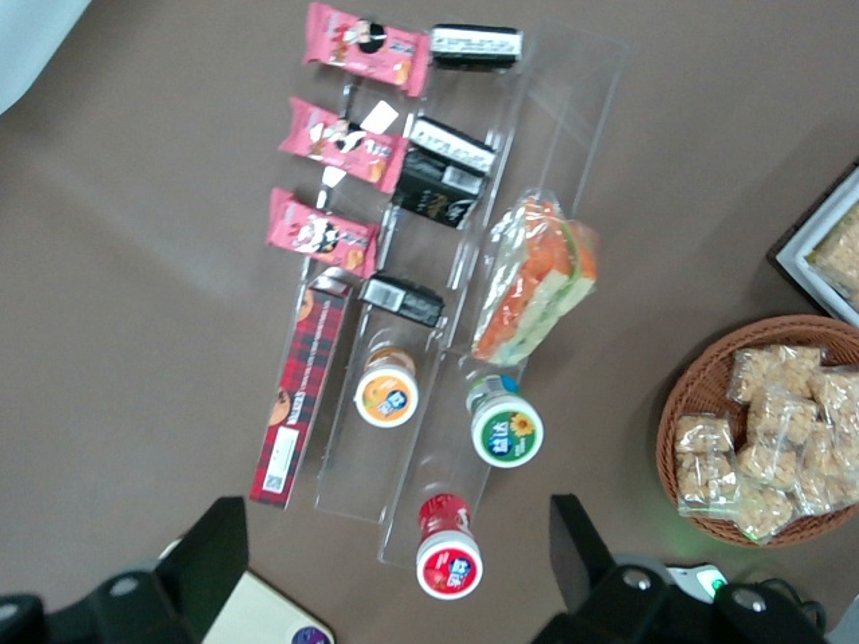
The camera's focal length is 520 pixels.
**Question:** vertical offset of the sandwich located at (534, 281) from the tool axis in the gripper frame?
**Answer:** Up 2.2 in

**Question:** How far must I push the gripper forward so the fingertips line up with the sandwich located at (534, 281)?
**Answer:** 8.9 in

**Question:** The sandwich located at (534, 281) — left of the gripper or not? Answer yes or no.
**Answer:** No

